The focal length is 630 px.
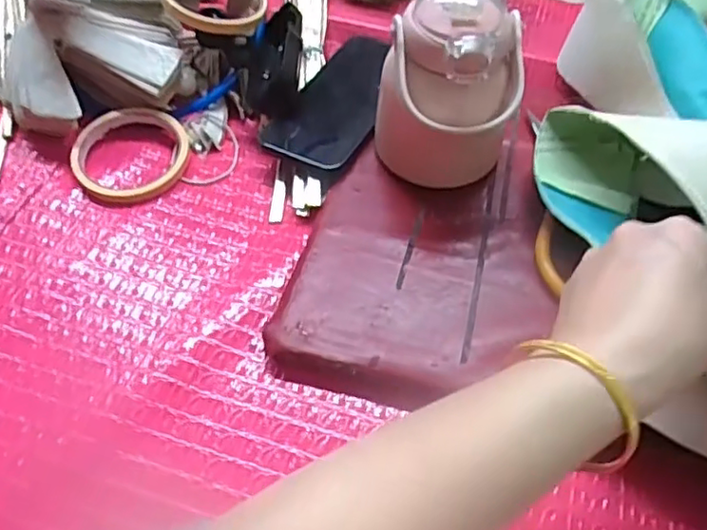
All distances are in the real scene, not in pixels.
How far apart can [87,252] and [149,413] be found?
0.144 m

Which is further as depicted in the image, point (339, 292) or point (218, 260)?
point (218, 260)

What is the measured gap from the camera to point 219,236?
0.470m

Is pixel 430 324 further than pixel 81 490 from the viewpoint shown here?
Yes

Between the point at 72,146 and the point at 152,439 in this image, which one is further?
the point at 72,146

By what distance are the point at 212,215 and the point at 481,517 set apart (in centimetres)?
34.8

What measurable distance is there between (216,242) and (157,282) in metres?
0.052

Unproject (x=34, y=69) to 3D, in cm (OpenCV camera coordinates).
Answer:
(-24.6, -15.1, 48.8)

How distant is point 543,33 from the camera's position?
59.1cm

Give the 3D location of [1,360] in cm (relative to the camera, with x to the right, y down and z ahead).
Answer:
(-22.0, 6.0, 39.5)

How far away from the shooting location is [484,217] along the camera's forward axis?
1.503 feet

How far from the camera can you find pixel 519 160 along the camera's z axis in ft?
1.621

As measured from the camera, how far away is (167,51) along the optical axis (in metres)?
0.506

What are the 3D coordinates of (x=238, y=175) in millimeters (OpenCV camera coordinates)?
(-93, -73, 511)

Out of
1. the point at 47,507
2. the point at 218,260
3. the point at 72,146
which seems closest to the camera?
the point at 47,507

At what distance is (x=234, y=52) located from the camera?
0.537 meters

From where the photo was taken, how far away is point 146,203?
0.490m

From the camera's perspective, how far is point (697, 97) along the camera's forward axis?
1.453 feet

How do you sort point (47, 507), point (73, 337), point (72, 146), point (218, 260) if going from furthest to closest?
point (72, 146)
point (218, 260)
point (73, 337)
point (47, 507)

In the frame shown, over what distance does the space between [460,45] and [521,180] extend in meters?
0.136

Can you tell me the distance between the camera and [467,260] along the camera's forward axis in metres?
0.433

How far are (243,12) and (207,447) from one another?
361mm

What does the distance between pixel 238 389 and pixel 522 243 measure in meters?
0.216
